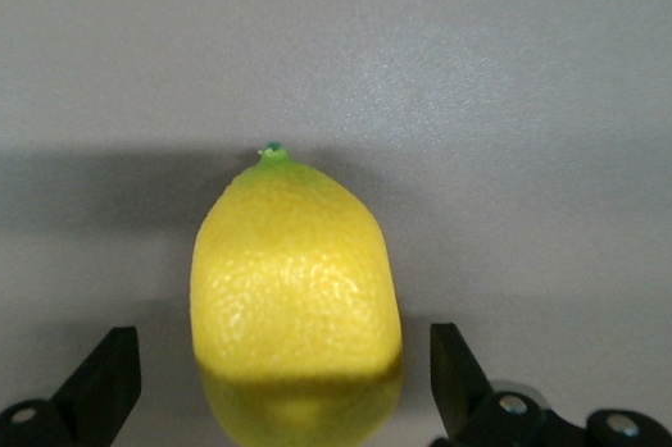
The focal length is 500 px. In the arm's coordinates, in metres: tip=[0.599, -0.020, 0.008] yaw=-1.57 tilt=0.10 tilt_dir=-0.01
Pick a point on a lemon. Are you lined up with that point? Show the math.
Lemon: at (296, 311)
Spot straight below the gripper: (285, 332)
Offset right in the picture ~ 0.005 m
Offset up in the picture ~ 0.022 m
Picture right, in the arm's axes = (cos(yaw), sin(yaw)) = (cos(-1.57), sin(-1.57)) = (0.001, -1.000)
Picture up, in the arm's axes = (-sin(yaw), cos(yaw)) = (1.000, 0.001)
Move = offset right * picture right + offset up * picture up = 0.005 * (0.001, -1.000) + 0.022 * (1.000, 0.001) = (0.022, -0.005) m
Target = tip + move = (0.599, -0.020) + (0.022, -0.005) = (0.621, -0.025) m
Distance to move = sqrt(0.022**2 + (-0.005)**2) = 0.023 m
Lined up (within 0.02 m)? 0.023 >= 0.02, so no
